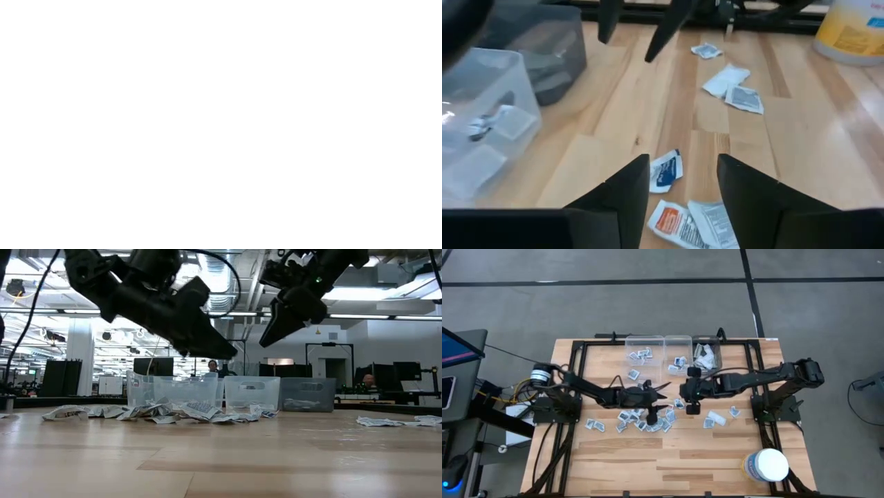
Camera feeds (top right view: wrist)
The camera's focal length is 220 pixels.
Input: From the wrist camera view, how far is the blue-printed packet located at (x=667, y=171) from the fingertips? A rough figure will do.
Output: roughly 0.11 meters
